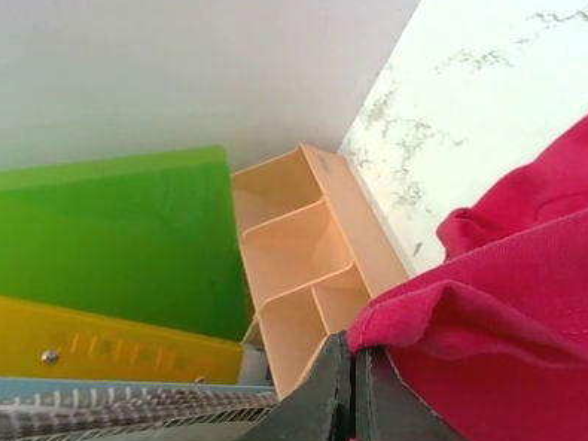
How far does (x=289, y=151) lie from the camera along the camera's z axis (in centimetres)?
54.3

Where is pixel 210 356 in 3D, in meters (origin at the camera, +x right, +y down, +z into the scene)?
(-0.052, 0.086, 0.371)

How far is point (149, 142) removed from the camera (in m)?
0.51

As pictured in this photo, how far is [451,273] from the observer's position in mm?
157

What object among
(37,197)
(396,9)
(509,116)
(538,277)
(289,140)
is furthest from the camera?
(289,140)

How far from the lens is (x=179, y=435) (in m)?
0.30

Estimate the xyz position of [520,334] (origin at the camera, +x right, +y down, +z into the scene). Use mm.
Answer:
(62, 31, 152)

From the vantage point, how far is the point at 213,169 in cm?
44.2

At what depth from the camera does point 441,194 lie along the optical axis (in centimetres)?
39.2

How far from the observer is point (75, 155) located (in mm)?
510

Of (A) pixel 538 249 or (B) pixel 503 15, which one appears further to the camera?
(B) pixel 503 15

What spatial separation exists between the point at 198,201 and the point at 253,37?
0.14m

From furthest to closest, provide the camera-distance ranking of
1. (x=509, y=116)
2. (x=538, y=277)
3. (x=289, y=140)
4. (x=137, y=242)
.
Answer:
1. (x=289, y=140)
2. (x=137, y=242)
3. (x=509, y=116)
4. (x=538, y=277)

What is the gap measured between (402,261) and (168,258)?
17.8cm

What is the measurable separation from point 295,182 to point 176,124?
110mm

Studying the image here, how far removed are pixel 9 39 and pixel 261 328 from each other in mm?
269

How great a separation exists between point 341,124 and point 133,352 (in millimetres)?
280

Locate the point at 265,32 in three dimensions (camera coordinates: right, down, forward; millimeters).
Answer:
(-21, -145, 471)

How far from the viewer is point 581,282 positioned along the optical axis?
6.29 inches

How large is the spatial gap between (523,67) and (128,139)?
31.8cm

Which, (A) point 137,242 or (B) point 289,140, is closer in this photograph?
(A) point 137,242

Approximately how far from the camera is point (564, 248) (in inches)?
6.24

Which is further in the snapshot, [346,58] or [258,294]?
[346,58]
